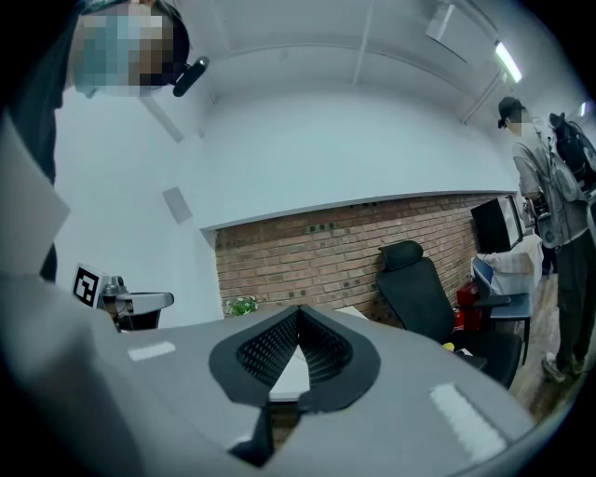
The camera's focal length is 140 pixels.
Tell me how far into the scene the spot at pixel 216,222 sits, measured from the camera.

0.835 metres.

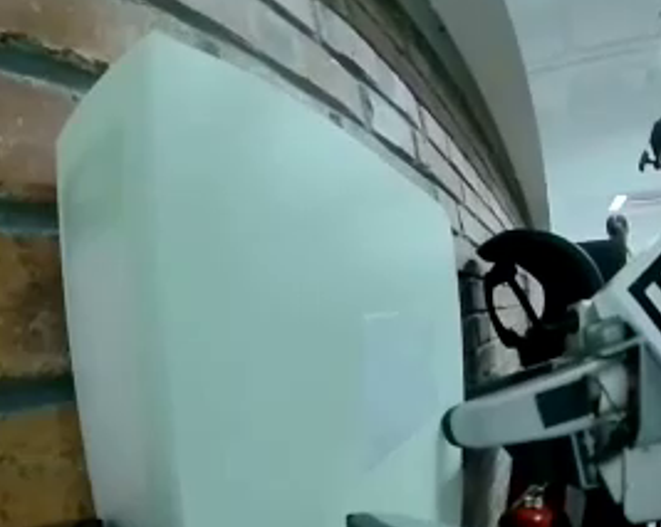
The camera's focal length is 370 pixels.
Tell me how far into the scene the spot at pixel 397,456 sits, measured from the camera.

0.123 metres.

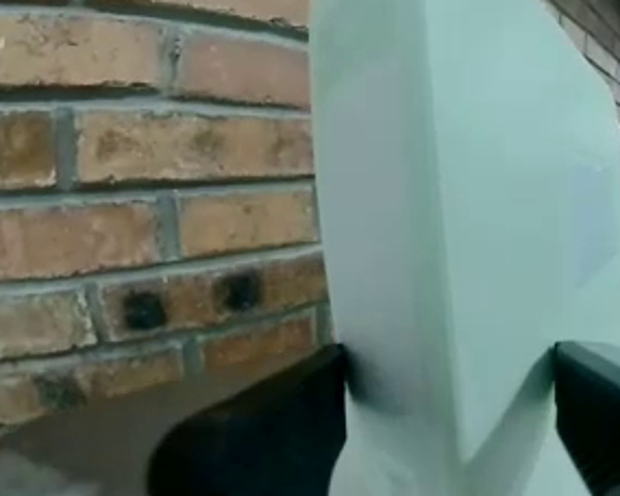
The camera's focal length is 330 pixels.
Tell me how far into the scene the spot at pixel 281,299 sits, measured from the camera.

0.308 metres.

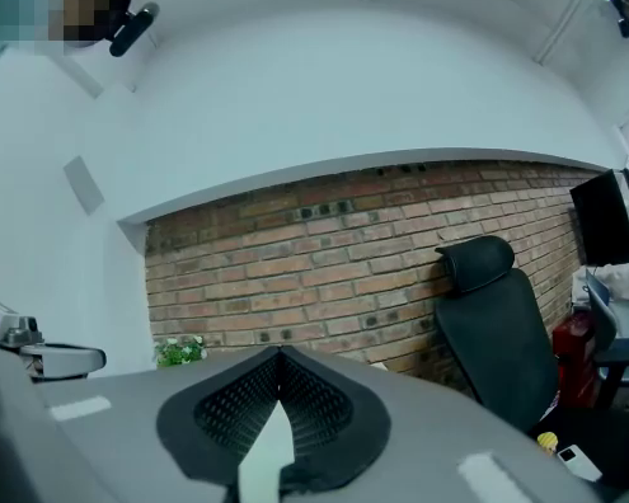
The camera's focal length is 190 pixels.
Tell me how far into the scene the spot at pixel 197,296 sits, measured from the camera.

0.626 metres.

